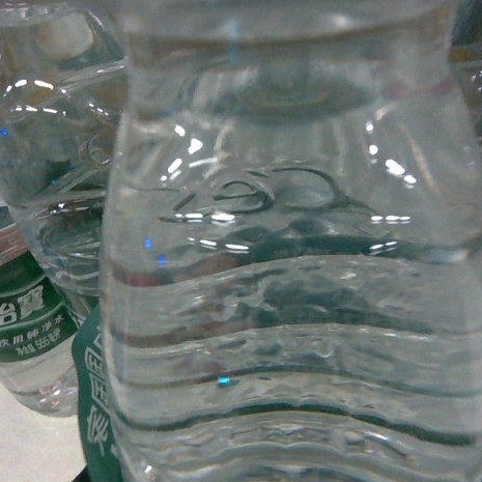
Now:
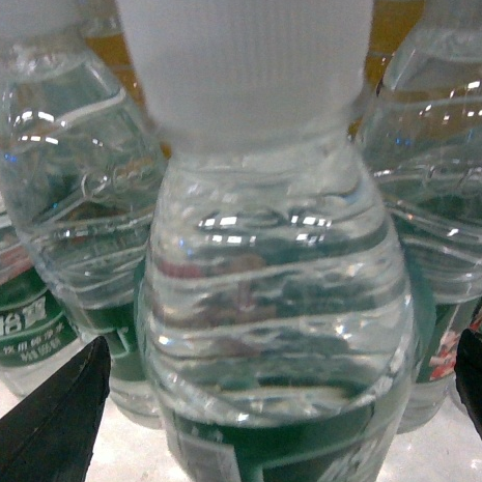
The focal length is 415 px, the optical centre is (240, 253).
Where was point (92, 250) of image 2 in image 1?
[95, 233]
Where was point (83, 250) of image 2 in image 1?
[85, 234]
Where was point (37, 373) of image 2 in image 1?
[35, 369]
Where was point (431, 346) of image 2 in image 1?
hidden
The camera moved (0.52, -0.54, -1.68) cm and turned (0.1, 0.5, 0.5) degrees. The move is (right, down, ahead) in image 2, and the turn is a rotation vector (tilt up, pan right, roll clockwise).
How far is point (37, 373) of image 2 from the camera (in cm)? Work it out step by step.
Same point in image 1: (35, 369)
Lens distortion: small
With the camera's turn undone = (35, 369) rotated by (-0.1, -0.5, -0.5) degrees = (31, 372)
Shift in x = 31 - 37 = -6 px, too small to triangulate
Depth: about 21.1 cm
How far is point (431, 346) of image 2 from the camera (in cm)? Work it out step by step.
Same point in image 1: hidden, so can't triangulate
Depth: about 16.6 cm
